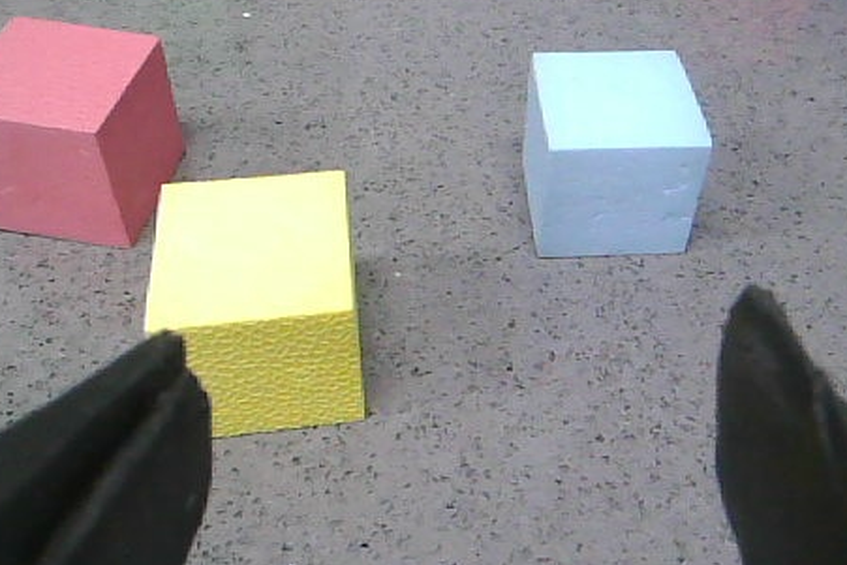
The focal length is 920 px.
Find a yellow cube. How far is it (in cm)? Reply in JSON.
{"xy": [250, 278], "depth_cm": 27.9}
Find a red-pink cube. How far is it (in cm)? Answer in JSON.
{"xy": [62, 130], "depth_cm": 32.4}
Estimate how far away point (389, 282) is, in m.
0.358
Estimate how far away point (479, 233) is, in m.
0.378
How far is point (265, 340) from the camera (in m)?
0.276
